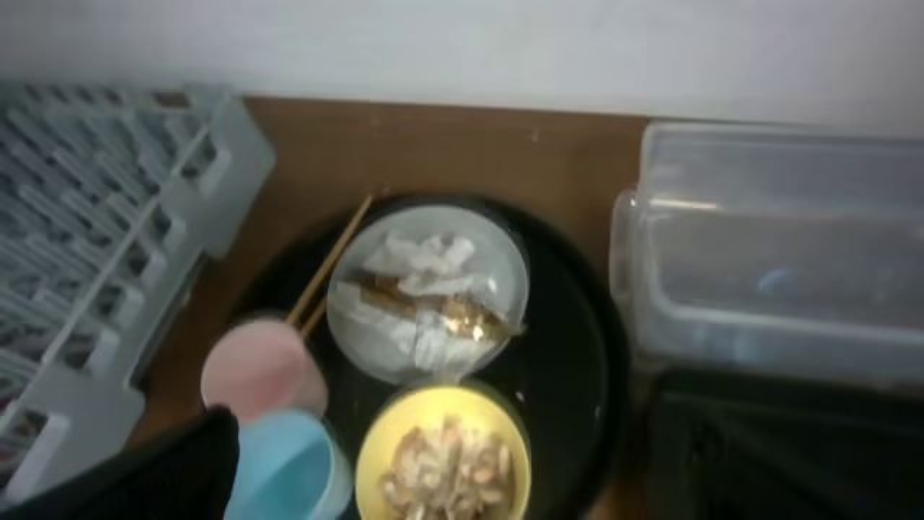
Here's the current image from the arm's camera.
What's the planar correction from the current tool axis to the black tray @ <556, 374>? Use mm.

81 mm to the right, 181 mm down

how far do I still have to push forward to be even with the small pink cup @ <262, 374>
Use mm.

around 198 mm

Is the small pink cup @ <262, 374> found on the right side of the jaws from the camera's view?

no

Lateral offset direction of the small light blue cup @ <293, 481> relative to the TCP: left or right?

left

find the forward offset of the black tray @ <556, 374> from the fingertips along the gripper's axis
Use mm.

around 247 mm

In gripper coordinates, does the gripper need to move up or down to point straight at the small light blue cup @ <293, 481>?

down

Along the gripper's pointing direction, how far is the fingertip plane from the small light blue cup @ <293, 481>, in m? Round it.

around 0.15 m

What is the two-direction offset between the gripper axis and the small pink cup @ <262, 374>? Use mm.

142 mm to the left, 144 mm down

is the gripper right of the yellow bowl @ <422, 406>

yes

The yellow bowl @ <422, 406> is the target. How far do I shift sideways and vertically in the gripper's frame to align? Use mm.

29 mm to the left, 180 mm down

